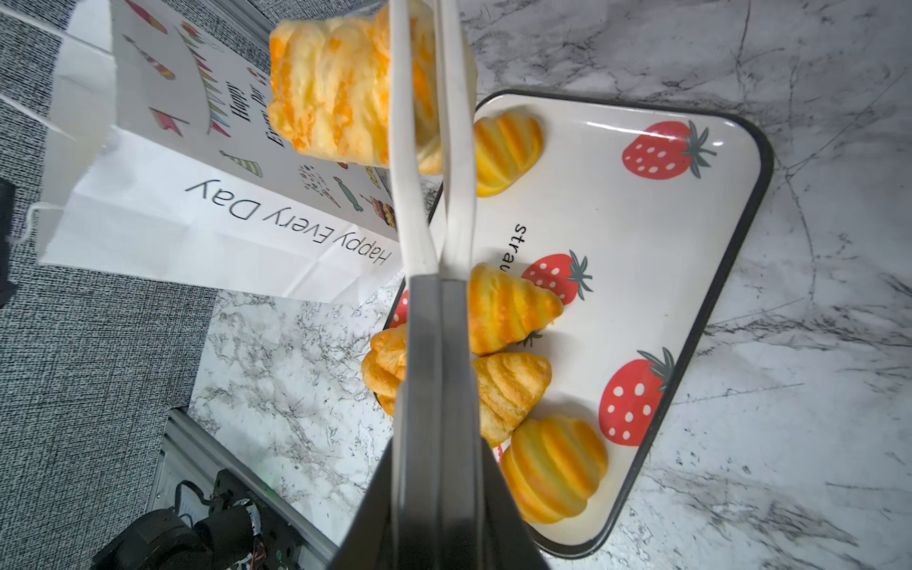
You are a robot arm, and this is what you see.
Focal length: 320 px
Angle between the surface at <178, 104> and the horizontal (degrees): 88
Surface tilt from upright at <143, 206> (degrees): 3
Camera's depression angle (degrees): 61
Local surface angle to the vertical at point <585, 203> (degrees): 89
